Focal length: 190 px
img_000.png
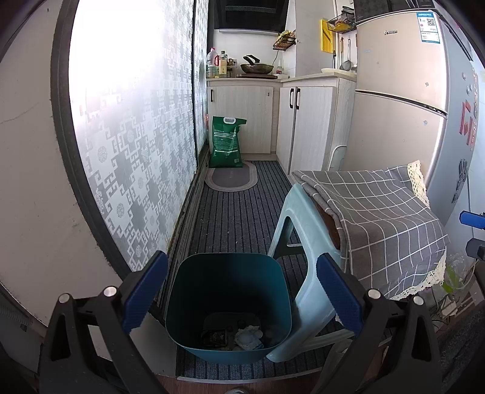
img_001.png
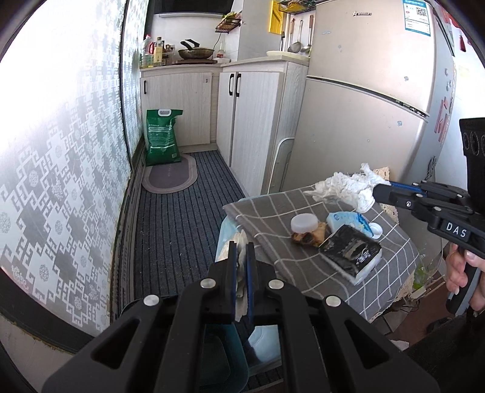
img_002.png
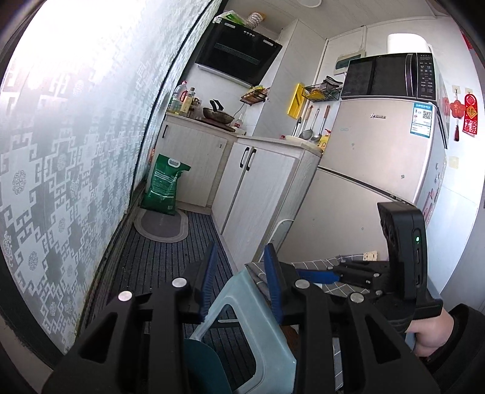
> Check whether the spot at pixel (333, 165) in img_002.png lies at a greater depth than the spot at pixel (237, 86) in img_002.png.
no
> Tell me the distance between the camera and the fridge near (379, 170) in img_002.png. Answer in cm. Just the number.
40.3
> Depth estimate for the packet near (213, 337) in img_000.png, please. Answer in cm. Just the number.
43.8
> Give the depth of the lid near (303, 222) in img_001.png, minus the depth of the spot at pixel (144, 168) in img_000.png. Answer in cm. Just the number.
-17.4
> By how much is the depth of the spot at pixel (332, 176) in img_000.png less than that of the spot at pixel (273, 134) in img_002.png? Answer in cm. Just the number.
116.2
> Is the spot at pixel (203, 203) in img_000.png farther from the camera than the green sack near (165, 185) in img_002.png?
no
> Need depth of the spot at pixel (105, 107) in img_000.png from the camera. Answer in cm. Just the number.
22.8
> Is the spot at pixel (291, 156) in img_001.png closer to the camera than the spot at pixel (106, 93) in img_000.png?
no
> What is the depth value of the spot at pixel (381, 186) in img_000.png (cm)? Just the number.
32.9
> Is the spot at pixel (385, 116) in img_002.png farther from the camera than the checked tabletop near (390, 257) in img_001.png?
yes
